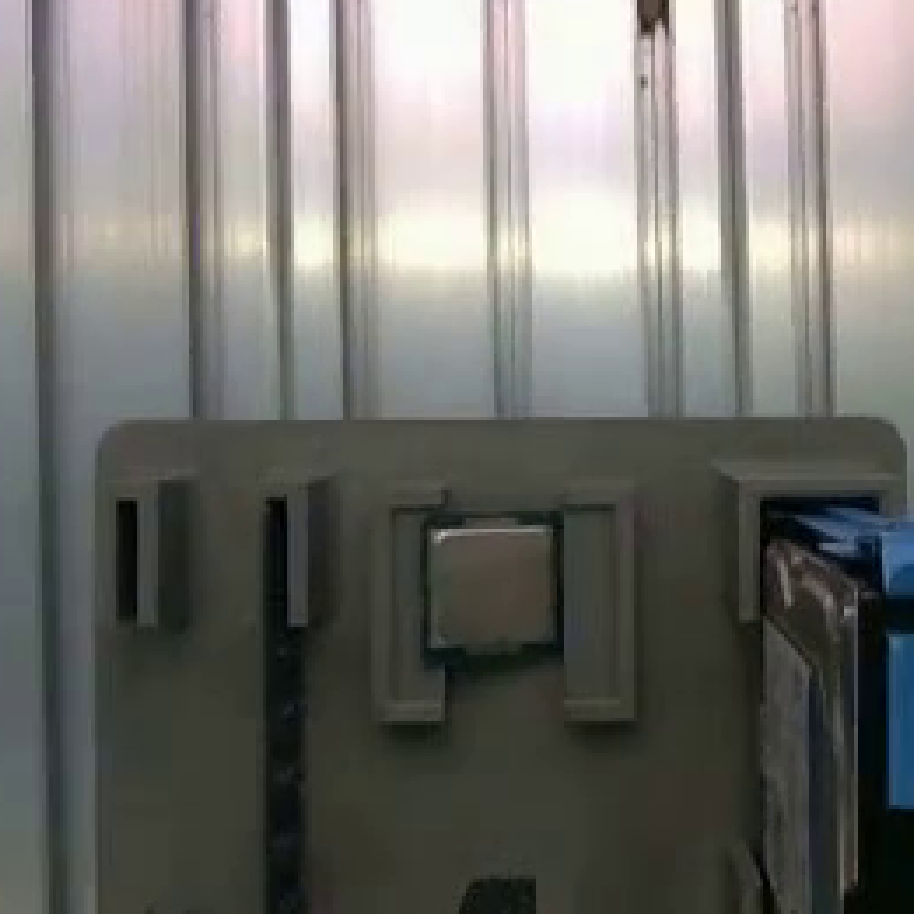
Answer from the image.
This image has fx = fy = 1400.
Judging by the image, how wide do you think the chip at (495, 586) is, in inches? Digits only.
1.3

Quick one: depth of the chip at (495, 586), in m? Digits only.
0.347

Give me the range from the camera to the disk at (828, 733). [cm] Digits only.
23.0

